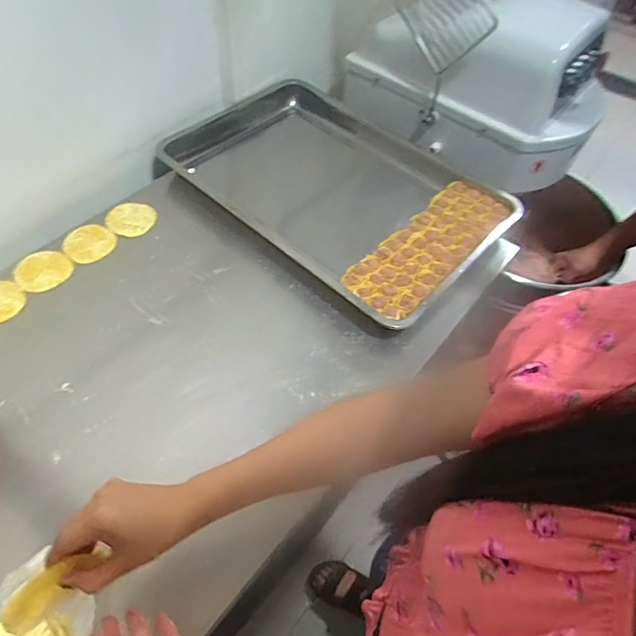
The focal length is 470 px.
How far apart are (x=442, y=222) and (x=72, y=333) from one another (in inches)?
24.58

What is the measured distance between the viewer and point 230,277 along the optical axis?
2.535 feet

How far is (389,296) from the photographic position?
2.375 feet

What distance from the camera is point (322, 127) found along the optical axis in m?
0.99

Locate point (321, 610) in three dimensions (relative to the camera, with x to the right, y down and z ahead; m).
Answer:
(0.008, 0.725, 1.164)

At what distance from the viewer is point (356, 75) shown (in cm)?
107.1

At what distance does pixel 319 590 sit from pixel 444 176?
1.03m

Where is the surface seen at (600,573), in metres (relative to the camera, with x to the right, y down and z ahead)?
(0.117, 0.106, 0.194)

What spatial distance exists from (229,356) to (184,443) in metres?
0.14

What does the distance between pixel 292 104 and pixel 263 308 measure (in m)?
0.58

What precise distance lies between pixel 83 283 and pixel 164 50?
0.45 meters

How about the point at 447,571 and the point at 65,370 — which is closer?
the point at 447,571

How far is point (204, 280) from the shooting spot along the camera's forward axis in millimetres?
762

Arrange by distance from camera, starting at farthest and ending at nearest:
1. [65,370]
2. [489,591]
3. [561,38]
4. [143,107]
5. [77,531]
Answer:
[561,38], [143,107], [65,370], [77,531], [489,591]

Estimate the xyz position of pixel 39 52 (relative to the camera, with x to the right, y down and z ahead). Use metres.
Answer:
(-0.487, -0.463, 0.819)

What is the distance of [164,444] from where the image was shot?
61.6 centimetres

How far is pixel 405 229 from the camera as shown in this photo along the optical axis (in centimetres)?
80.8

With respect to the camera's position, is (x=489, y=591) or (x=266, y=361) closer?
(x=489, y=591)

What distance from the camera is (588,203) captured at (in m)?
1.17

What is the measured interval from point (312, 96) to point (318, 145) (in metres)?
0.12

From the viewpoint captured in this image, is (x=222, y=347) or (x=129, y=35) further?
(x=129, y=35)

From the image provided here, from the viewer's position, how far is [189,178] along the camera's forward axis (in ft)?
2.78

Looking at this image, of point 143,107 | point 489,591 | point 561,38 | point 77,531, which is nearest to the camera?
point 489,591
